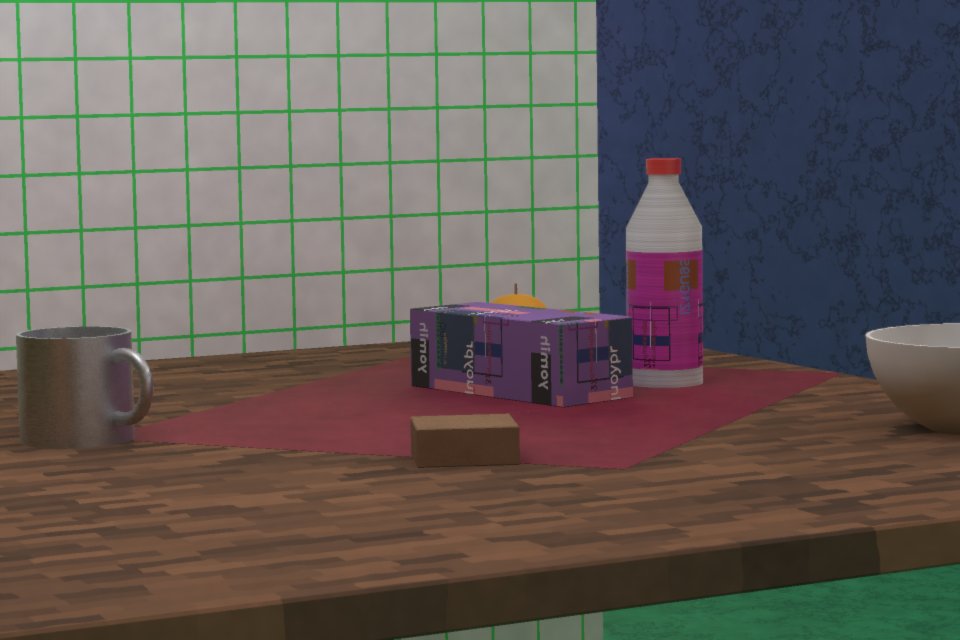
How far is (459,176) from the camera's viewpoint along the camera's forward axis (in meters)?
2.466

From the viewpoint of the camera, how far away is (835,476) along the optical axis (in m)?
1.610

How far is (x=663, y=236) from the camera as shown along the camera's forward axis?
2052 millimetres

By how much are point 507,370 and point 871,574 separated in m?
0.617

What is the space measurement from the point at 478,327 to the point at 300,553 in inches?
26.24

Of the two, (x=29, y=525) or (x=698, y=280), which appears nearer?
(x=29, y=525)

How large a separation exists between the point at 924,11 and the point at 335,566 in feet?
15.584

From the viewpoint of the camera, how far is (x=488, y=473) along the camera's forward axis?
5.393 feet

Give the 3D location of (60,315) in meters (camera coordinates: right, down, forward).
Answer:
(-0.401, -0.004, 2.286)

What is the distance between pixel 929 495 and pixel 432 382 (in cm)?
64.0

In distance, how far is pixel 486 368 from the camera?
202.3 cm

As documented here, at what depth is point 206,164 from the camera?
2.340 meters

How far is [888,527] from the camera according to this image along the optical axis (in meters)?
1.436

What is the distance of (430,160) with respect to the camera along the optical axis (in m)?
2.449

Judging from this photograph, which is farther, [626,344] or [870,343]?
[626,344]

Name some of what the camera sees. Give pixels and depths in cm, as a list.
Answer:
- mug (79,387): 177.8 cm
- bottle (665,282): 205.6 cm

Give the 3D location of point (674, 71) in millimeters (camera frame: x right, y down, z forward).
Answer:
(537, -686, 6607)
